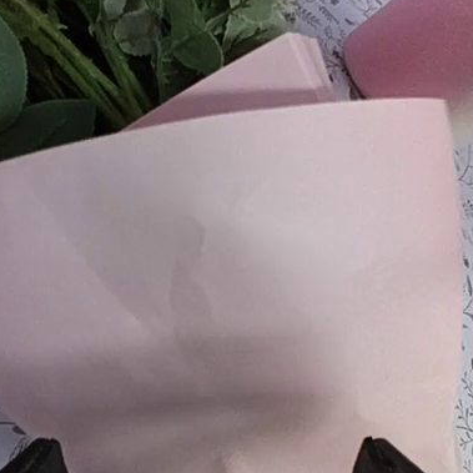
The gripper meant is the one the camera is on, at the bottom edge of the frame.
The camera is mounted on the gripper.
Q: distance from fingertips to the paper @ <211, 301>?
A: I'd put it at 1.6 in.
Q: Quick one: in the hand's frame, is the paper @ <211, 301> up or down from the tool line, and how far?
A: It's 1.4 in up in the gripper's frame.
